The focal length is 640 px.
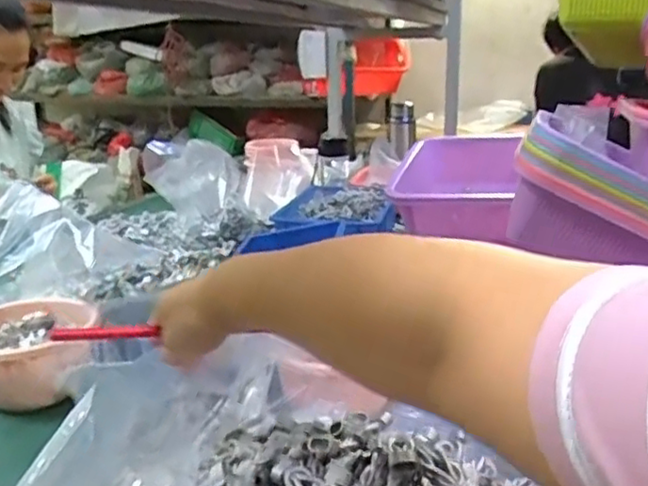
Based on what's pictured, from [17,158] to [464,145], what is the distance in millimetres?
1014

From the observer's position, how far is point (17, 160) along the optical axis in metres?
1.458

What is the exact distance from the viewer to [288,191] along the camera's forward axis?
1.528m

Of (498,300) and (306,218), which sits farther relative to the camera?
(306,218)

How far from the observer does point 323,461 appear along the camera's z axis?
36.0 cm

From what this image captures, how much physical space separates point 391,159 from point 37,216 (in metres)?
0.857

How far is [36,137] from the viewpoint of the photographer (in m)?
1.539

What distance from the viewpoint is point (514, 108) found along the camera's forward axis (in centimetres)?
246.0

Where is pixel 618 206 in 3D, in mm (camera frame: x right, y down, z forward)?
(235, -29, 503)

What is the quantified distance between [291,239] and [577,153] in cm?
69.3

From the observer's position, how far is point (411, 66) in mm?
2537

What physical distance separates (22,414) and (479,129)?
2.135 m

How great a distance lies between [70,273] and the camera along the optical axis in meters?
0.926

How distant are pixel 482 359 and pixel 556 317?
35mm

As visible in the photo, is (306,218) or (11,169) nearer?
(306,218)

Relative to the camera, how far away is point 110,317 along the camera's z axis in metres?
0.748

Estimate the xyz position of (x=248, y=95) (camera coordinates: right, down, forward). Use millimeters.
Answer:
(-333, -652, 2856)

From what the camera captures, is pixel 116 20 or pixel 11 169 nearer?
pixel 116 20

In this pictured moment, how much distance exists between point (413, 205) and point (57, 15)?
0.496m

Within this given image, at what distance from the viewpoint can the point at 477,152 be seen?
99.8 cm

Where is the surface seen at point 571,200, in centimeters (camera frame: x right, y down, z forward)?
(20.1, -3.5, 51.4)

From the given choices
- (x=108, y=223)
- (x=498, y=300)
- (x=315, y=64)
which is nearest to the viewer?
(x=498, y=300)

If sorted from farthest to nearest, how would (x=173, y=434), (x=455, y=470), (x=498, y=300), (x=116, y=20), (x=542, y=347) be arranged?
(x=116, y=20) > (x=173, y=434) > (x=455, y=470) > (x=498, y=300) > (x=542, y=347)
